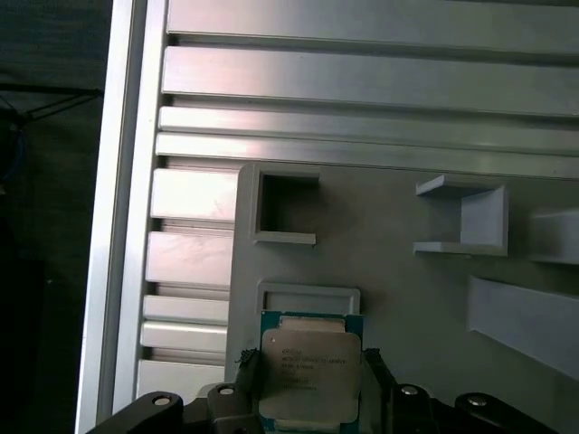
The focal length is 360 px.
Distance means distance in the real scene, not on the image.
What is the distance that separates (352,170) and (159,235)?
0.413ft

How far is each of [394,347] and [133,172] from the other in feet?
0.63

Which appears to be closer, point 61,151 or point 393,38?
point 393,38

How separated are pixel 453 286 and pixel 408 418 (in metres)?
0.13

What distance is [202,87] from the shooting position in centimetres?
22.8

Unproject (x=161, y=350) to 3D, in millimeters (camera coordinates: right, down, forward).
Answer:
(-79, 81, 222)

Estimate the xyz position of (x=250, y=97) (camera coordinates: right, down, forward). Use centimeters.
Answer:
(-2.4, -7.8, 22.6)

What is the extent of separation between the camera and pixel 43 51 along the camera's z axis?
1130mm

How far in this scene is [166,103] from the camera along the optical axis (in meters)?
0.23

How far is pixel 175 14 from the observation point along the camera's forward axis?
0.757 ft

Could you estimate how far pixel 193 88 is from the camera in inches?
8.97

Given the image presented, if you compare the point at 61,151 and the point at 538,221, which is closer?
the point at 538,221

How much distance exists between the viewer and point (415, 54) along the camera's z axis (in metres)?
0.23

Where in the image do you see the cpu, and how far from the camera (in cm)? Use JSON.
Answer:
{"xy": [308, 371], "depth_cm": 15.0}

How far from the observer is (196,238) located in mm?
223

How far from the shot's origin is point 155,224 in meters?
0.23

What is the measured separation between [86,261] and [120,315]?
0.99 m

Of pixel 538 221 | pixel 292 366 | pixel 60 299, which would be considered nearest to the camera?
pixel 292 366
